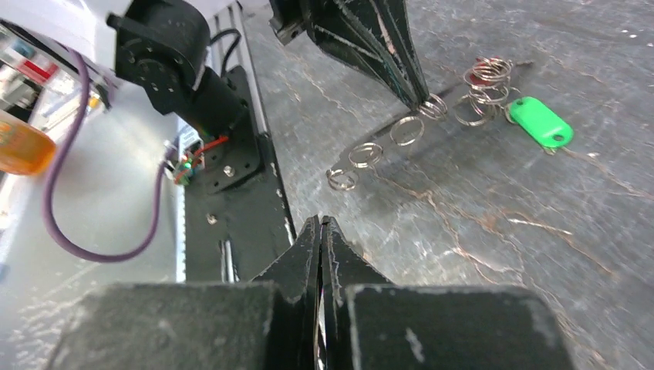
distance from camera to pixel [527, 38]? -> Around 0.275 m.
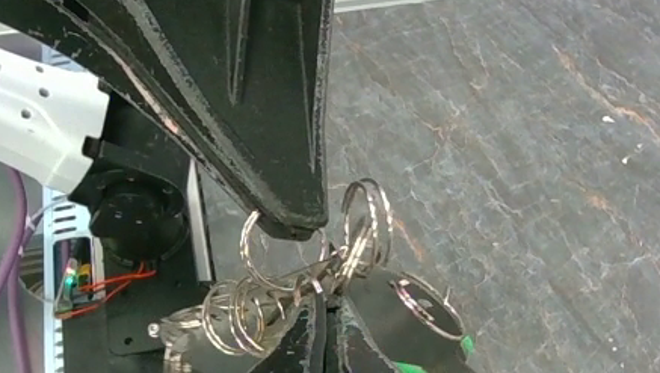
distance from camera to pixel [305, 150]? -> Around 0.170 m.
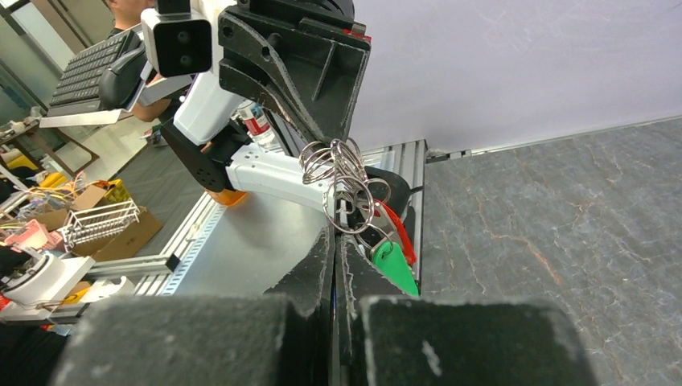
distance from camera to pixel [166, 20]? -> Around 0.232 m.
